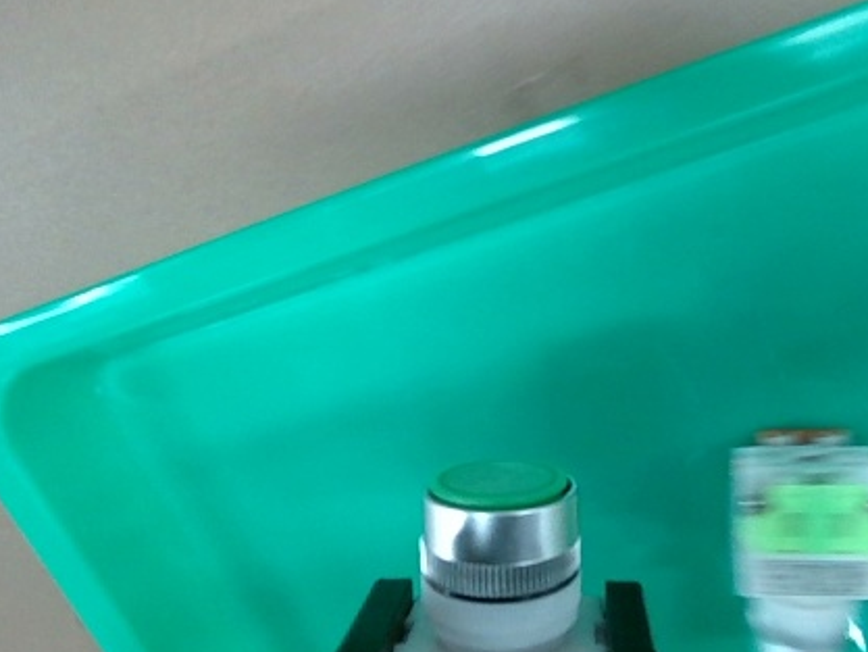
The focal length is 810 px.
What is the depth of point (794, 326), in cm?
20.9
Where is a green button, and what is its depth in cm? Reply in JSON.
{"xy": [481, 484], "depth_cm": 14.6}
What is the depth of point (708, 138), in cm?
19.1
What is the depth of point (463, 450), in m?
0.235
